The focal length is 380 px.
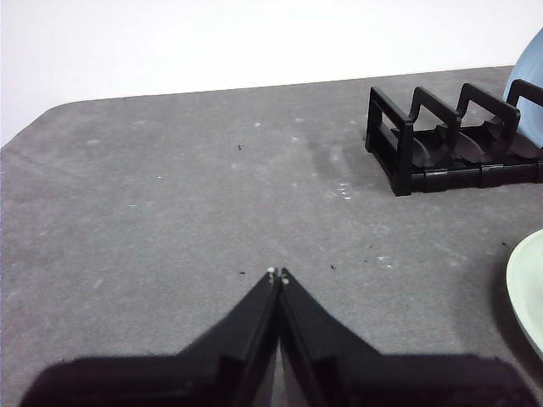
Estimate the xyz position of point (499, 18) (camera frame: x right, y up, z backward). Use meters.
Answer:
(0.427, 0.359, -0.745)

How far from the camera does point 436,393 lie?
0.052 metres

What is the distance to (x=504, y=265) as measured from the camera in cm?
30.3

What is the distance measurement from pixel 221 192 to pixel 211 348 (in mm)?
342

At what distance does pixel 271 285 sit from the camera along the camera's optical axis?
11.5 cm

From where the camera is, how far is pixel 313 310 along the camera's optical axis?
0.322 feet

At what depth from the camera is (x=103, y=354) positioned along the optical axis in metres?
0.252

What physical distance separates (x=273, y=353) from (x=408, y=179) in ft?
1.028

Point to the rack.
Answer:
[441,139]

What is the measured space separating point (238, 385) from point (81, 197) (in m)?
0.408

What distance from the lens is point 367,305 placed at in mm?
276

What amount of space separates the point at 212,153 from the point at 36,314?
277mm

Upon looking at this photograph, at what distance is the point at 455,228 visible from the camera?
1.135ft

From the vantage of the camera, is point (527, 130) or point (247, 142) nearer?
point (527, 130)

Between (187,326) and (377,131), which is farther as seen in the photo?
(377,131)

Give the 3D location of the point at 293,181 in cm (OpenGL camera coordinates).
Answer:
(1.8, 2.6, -43.0)

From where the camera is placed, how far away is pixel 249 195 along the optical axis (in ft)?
1.337

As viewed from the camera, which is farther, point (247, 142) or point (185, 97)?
point (185, 97)
